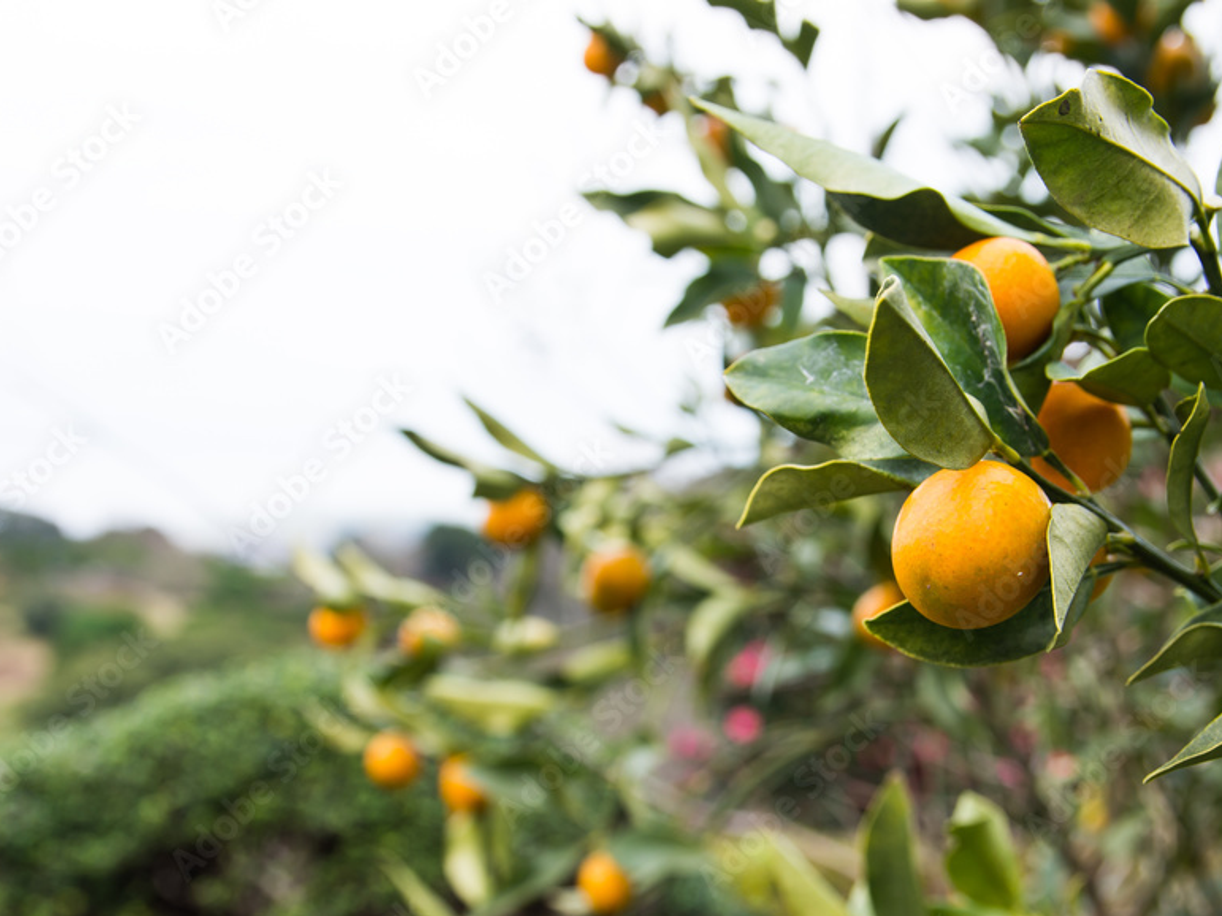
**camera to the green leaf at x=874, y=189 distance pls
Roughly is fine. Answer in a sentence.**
Seen from the camera, the green leaf at x=874, y=189 lies at a depth of 21 cm.

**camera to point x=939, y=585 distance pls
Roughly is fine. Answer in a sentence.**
Seen from the camera, point x=939, y=585 lies at a depth of 19 cm.

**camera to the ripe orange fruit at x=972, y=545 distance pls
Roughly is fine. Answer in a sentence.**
Seen from the camera, the ripe orange fruit at x=972, y=545 lies at a depth of 19 cm.

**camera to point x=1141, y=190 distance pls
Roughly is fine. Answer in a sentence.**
Seen from the camera, point x=1141, y=190 lies at a depth of 20 cm.

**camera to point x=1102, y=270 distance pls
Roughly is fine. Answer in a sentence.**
Seen from the camera, point x=1102, y=270 lies at a depth of 22 cm.

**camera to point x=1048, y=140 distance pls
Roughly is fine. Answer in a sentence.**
Seen from the camera, point x=1048, y=140 lies at a depth of 19 cm.

